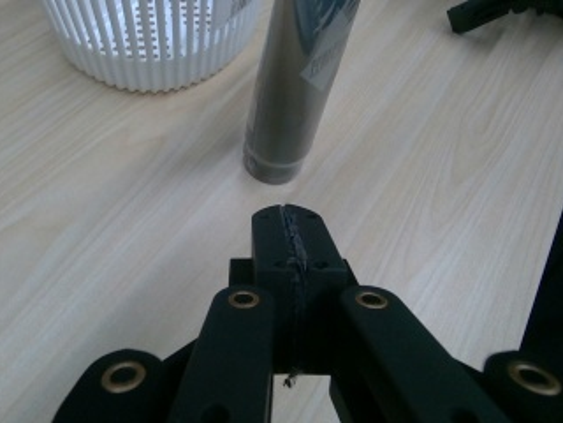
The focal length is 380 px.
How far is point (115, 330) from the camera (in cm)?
18.5
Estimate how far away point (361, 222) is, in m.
0.229
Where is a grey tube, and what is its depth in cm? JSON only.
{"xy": [310, 22], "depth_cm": 14.9}
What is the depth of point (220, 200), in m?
0.224
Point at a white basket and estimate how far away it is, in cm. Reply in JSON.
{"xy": [152, 46], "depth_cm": 21.4}
